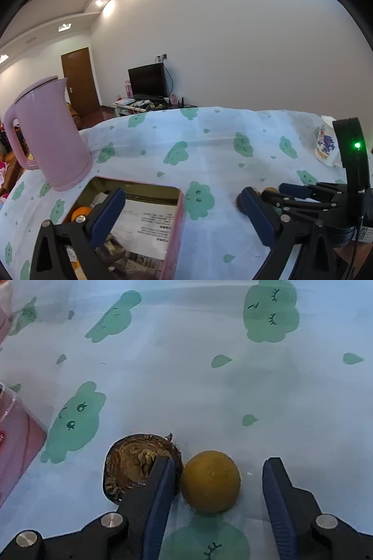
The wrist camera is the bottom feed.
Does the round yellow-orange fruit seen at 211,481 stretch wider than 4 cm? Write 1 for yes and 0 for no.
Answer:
0
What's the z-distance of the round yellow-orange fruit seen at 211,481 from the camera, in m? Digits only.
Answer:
0.115
